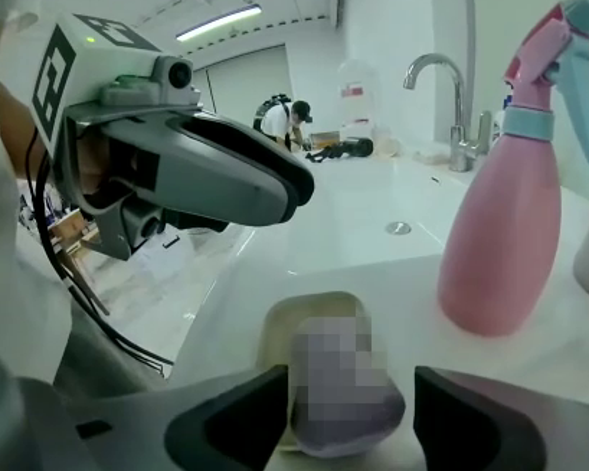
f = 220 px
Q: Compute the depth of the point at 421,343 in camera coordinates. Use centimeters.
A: 13
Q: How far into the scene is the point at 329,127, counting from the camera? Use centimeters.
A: 428
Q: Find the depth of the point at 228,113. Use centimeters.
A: 456
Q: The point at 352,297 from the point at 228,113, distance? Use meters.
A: 5.39
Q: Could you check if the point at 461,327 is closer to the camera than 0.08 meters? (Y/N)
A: N
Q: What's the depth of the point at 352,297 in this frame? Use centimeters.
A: 15
